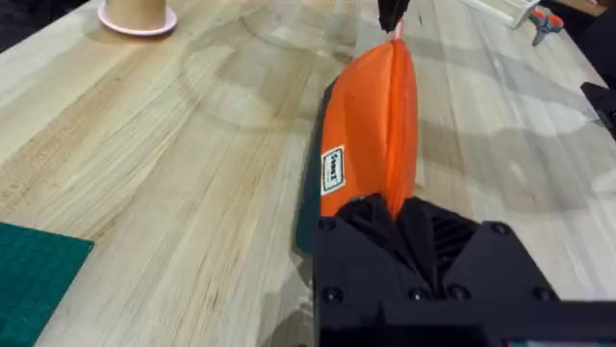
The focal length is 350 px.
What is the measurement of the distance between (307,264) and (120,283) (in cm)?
11.8

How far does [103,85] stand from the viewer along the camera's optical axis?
318 mm

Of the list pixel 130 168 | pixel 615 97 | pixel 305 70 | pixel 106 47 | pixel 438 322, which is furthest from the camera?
pixel 615 97

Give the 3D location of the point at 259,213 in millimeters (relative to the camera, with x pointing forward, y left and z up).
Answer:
(267, 35, -28)

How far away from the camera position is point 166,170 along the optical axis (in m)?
0.273

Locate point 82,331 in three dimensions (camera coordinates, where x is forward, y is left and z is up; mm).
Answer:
(190, 121, -83)

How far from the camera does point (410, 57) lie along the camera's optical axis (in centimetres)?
28.8

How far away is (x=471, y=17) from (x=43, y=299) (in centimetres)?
76.5

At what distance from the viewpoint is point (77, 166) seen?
256 mm

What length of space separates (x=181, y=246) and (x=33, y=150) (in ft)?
0.442

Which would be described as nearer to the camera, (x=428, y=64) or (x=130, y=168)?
(x=130, y=168)

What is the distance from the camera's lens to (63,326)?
0.620ft

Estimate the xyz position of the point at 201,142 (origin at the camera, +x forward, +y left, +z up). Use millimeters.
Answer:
(301, 89, 30)

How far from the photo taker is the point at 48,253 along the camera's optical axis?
209mm

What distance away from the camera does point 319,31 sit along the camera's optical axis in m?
0.489

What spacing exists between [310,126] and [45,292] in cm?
24.3

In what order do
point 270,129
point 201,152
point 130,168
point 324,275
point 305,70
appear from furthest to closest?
1. point 305,70
2. point 270,129
3. point 201,152
4. point 130,168
5. point 324,275

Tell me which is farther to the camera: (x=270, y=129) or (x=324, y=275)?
(x=270, y=129)

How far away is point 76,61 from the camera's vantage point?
13.03 inches

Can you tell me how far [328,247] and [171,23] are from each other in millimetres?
370

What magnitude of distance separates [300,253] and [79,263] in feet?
0.456

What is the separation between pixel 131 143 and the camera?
0.282 meters

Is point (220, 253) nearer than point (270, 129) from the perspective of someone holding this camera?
Yes
